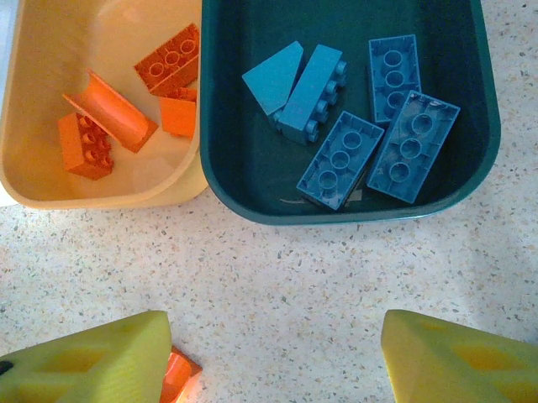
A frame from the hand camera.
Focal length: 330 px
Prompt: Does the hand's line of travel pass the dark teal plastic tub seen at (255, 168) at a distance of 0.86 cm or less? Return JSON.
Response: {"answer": false}

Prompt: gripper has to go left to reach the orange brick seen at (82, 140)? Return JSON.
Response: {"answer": true}

